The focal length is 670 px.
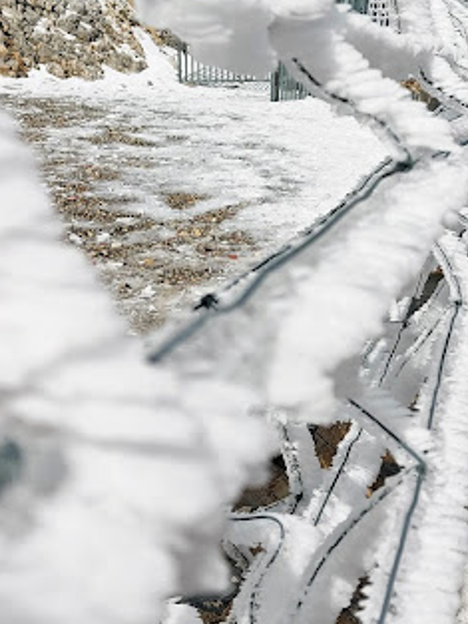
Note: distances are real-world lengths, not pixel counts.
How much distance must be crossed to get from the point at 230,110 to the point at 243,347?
25.0 ft

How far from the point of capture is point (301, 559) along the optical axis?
52.9 inches

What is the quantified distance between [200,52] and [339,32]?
0.21 metres

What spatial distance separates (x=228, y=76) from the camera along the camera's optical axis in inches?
433

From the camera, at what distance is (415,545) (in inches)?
37.1

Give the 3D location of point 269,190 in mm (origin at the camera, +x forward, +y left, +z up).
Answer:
(4508, -251, 842)

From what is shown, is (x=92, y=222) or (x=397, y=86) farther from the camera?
(x=92, y=222)

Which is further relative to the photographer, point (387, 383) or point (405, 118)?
point (387, 383)

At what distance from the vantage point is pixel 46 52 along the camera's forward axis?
9601 millimetres

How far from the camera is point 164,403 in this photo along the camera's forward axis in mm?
430

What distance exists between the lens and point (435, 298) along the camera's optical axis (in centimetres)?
214

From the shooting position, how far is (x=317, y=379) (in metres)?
0.57

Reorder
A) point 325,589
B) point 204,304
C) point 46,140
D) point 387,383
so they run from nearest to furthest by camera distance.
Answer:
point 204,304 < point 325,589 < point 387,383 < point 46,140

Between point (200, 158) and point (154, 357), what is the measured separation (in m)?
5.06

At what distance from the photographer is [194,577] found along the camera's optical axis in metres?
0.46

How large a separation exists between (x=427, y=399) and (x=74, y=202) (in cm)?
331

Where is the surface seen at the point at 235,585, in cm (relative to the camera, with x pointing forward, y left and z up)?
(170, -1, -64)

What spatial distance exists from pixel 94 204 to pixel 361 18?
3.50 m

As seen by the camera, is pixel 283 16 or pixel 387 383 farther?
pixel 387 383

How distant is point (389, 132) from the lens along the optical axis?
87cm

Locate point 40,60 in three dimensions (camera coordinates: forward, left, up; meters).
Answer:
(9.51, 2.79, 3.66)

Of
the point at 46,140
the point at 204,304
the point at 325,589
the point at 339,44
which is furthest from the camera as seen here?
the point at 46,140

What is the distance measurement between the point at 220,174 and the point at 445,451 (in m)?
4.02
